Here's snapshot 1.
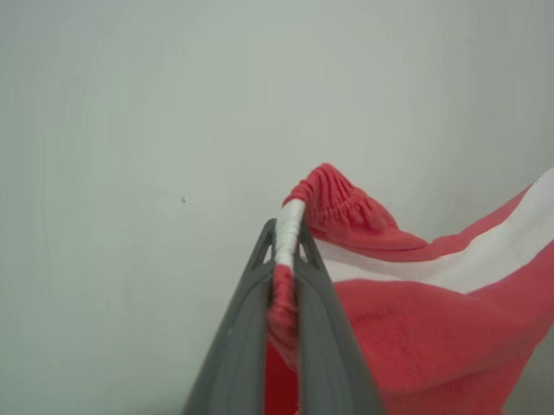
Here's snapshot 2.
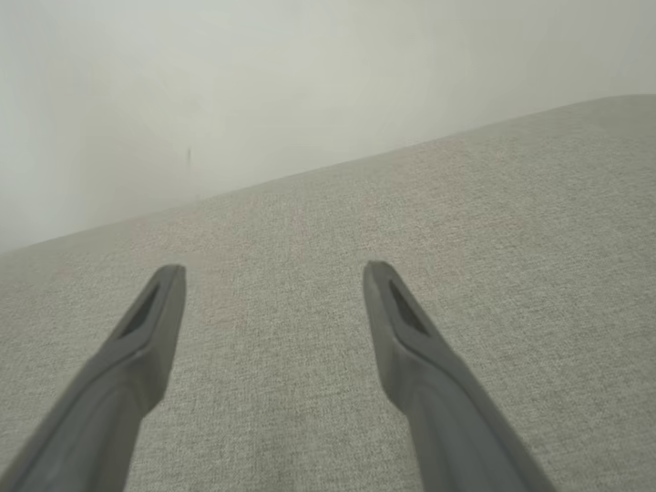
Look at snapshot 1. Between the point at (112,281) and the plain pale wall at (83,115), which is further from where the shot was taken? point at (112,281)
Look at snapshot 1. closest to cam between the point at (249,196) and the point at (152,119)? point at (152,119)
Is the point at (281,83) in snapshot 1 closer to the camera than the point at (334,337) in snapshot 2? No
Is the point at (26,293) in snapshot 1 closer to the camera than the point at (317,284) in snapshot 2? No
